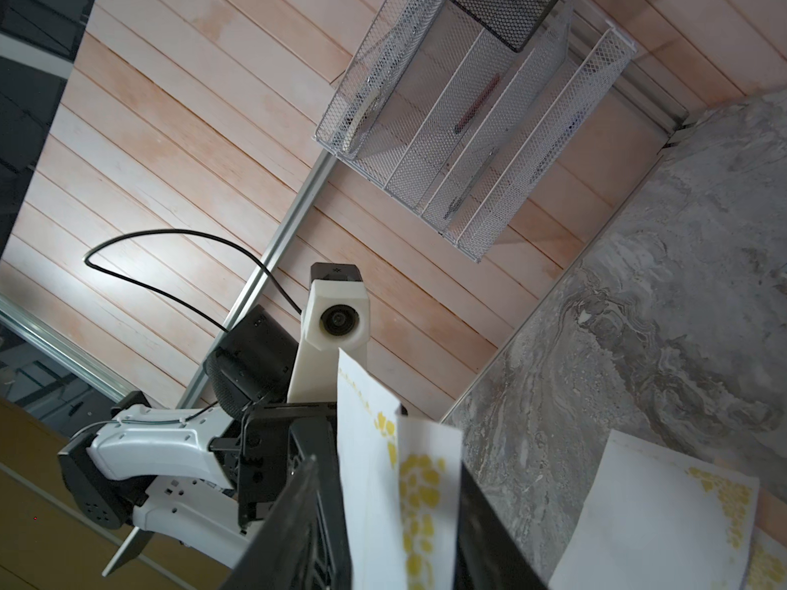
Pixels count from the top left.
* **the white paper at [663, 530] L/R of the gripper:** Right
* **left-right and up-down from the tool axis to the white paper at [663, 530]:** 19.0 centimetres to the right, 15.2 centimetres down
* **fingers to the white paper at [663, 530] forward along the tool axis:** 7.3 centimetres
